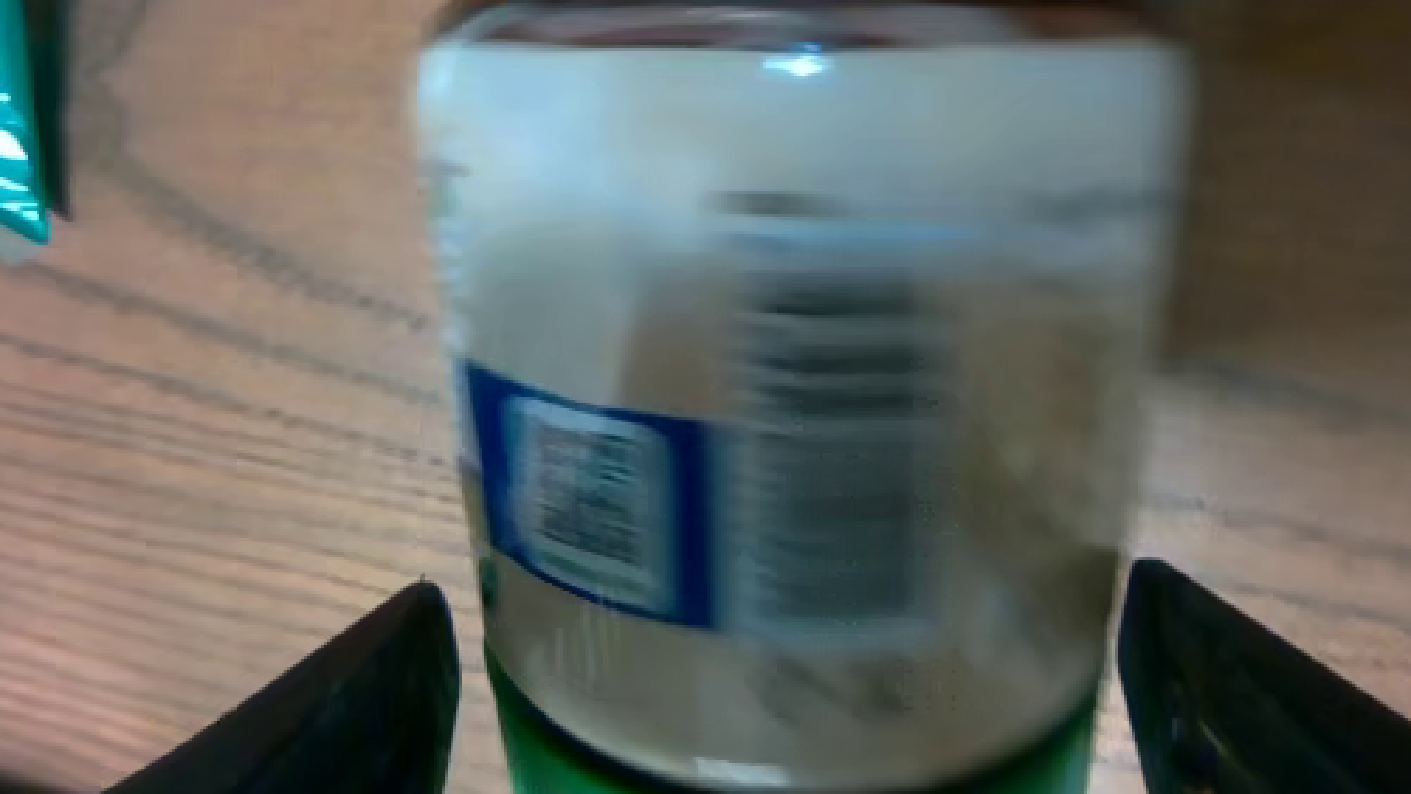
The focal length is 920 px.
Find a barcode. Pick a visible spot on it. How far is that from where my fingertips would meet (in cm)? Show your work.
Where the fingertips would meet: at (767, 655), depth: about 9.5 cm
Barcode: at (837, 342), depth: about 6.9 cm
Ahead = object depth - fingertip depth = 6.9 - 9.5 = -2.6 cm
Right of the fingertips: about 0.5 cm
Down from the fingertips: about -3.3 cm
Straight-line distance = sqrt(ahead^2 + right^2 + down^2) = sqrt((-2.6)^2 + 0.5^2 + (-3.3)^2) = 4.2 cm
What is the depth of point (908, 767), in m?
0.077
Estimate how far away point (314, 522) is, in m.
0.162
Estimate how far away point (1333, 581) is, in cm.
12.2
